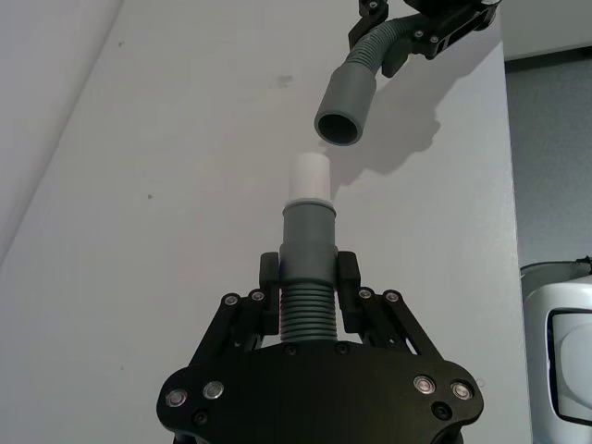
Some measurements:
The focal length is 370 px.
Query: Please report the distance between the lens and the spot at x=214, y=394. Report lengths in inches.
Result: 3.5 in
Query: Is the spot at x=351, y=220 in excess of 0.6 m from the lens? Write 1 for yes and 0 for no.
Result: 0
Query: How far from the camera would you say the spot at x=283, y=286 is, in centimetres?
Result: 14.7 cm
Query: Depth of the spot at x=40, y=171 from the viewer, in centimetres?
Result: 43.6 cm
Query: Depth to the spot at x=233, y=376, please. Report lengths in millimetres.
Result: 94 mm
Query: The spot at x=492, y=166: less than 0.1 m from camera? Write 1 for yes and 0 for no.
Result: 0
